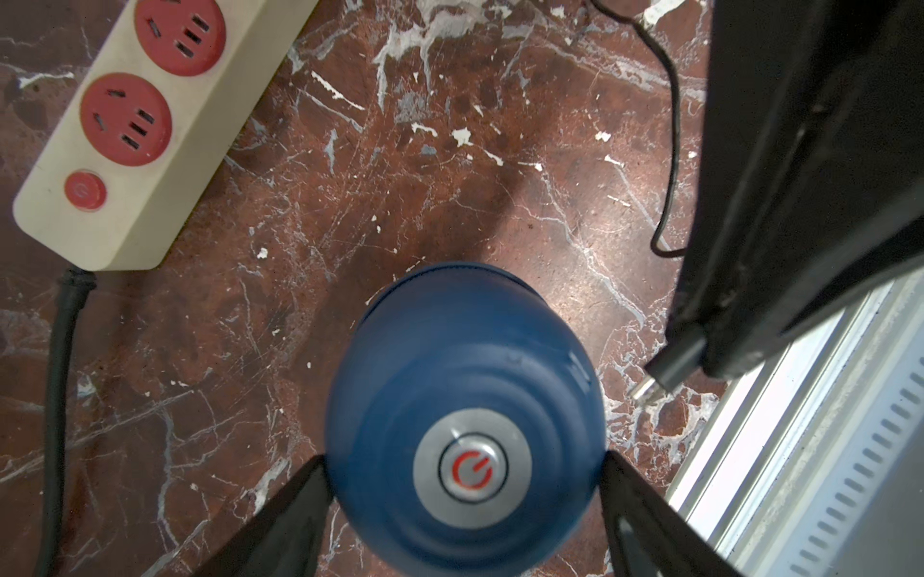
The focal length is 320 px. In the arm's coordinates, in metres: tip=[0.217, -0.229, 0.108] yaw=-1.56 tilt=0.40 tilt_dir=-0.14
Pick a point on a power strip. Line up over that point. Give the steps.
Power strip: pixel (107, 211)
Where the gripper would land: (459, 470)
Offset right in the image ≈ -0.155 m
Offset up in the image ≈ 0.079 m
Image right, in the arm's axes = (cos(yaw), sin(yaw)) = (cos(-1.56), sin(-1.56)) = (0.011, -1.000)
Image up, in the arm's axes = (-sin(yaw), cos(yaw)) = (1.000, 0.011)
Move = offset right × image right + offset up × image up = -0.155 × (0.011, -1.000) + 0.079 × (1.000, 0.011) = (0.077, 0.156) m
New position = tip + move = (0.217, -0.229) + (0.077, 0.156) = (0.294, -0.073) m
Length of the move = √(0.077² + 0.156²) = 0.174 m
Already lined up (within 0.02 m)? 0.174 ≥ 0.02, so no
